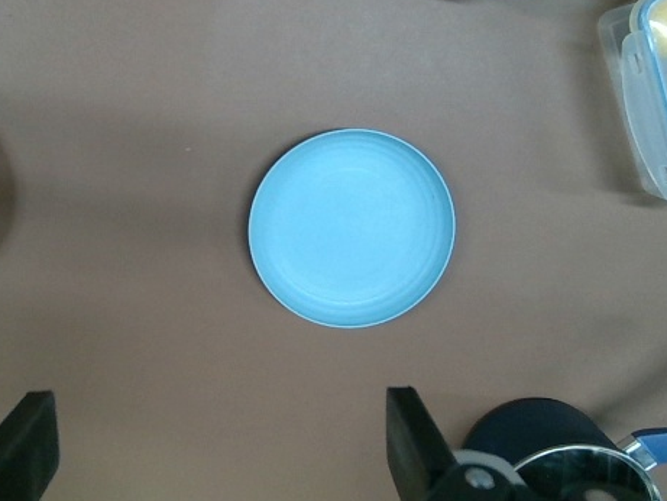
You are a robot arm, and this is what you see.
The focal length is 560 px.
The lateral move that lines the hand up with the light blue plate at (352, 228) is 4in right.
The forward distance from the fingertips along the approach axis to the light blue plate at (352, 228) is 16in.
